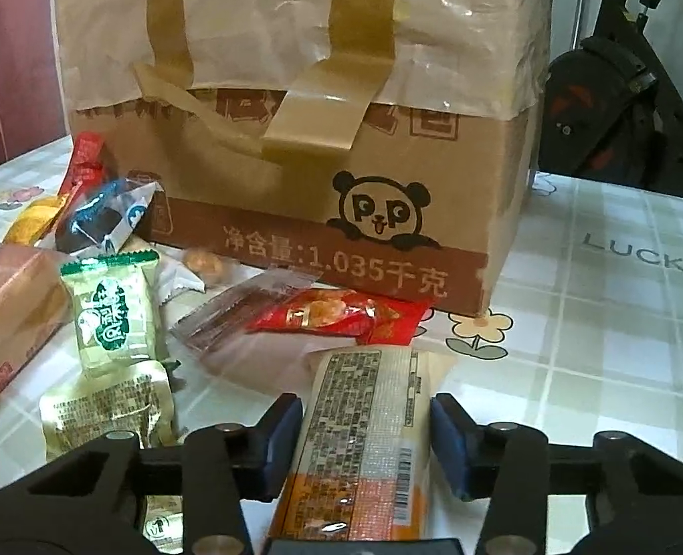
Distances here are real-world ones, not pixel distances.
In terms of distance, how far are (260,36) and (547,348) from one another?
19.0 centimetres

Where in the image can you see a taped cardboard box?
(300, 74)

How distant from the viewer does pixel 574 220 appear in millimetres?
325

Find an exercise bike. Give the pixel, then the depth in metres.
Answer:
(651, 85), 0.940 metres

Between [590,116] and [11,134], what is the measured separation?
4.185ft

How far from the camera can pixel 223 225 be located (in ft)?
0.894

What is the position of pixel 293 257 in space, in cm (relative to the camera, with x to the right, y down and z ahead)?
(-2.5, -1.0, 26.1)

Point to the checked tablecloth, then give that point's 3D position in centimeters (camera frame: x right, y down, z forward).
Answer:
[667, 342], at (15.8, 3.1, 20.3)

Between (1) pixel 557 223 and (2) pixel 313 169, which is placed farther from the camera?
(1) pixel 557 223

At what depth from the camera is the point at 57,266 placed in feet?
0.741

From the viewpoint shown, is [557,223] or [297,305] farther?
[557,223]

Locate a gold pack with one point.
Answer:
(106,422)

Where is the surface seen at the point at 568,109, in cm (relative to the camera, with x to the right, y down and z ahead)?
(62.4, -47.0, 122.7)

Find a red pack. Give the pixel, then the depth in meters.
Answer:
(340, 315), 0.215 meters

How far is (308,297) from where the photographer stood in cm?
22.7

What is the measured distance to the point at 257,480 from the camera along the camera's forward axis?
92mm

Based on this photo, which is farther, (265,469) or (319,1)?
(319,1)

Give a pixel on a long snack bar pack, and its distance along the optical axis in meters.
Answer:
(367,429), 0.128 meters

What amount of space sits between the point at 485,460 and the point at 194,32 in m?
0.224

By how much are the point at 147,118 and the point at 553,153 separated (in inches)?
52.15

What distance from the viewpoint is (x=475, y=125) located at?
0.184 metres

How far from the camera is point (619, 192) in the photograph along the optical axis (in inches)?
14.87

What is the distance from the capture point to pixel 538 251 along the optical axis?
0.947ft
